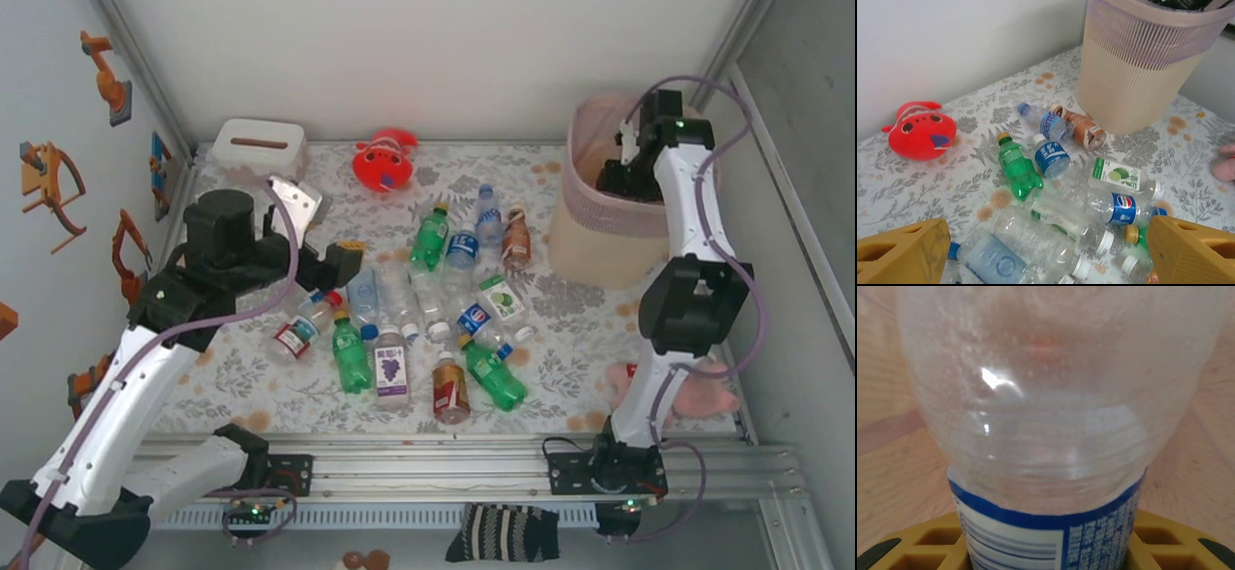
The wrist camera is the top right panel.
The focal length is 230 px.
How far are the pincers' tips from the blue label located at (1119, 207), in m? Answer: Close to 0.343 metres.
